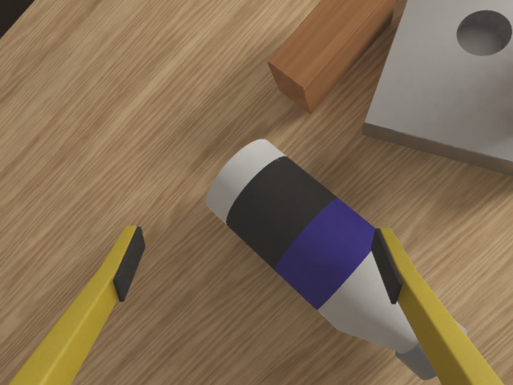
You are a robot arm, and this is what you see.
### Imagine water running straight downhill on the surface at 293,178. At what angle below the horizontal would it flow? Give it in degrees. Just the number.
44

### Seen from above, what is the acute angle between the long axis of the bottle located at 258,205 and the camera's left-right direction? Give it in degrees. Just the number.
42

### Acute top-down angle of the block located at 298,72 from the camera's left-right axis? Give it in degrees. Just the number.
47

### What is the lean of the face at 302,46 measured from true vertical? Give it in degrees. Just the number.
90

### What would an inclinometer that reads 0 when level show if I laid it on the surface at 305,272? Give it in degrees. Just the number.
30

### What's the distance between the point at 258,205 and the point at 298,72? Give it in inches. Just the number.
2.9

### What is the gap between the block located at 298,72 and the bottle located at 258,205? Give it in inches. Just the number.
1.2

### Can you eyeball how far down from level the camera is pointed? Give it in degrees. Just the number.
73

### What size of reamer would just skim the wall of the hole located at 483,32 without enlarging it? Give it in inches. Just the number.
1.0

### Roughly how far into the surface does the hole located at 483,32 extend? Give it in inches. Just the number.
0.5

